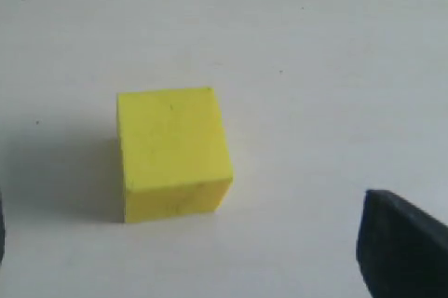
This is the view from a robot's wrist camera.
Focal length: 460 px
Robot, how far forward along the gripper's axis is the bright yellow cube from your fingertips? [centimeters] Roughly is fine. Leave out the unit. 12
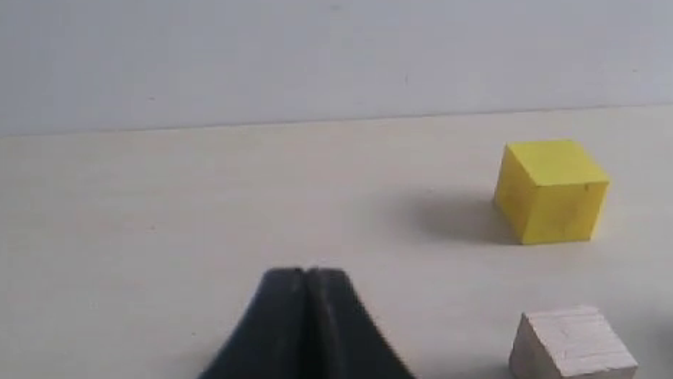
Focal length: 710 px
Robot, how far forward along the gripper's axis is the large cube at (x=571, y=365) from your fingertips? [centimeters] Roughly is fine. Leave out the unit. 24
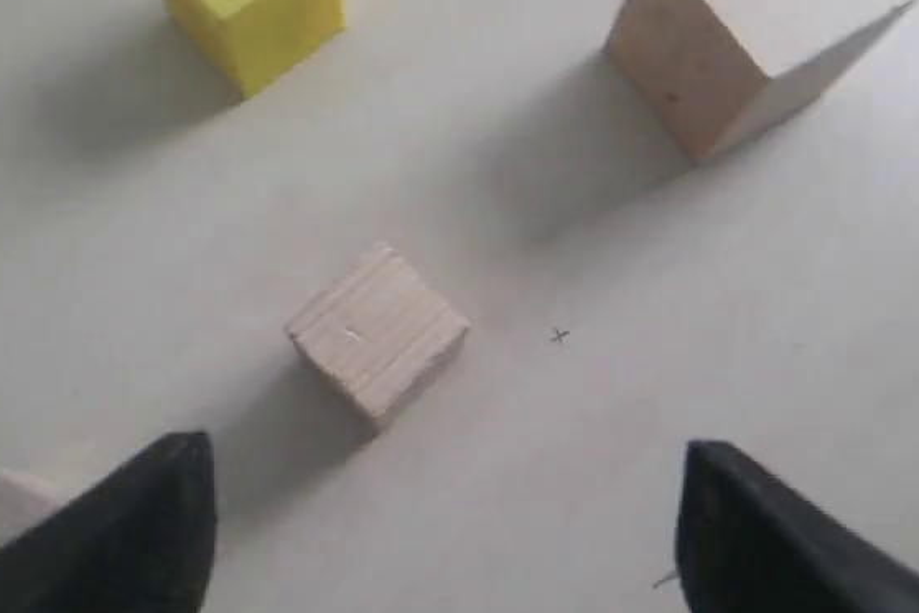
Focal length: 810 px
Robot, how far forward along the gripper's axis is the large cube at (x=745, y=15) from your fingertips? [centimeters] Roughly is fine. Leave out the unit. 23
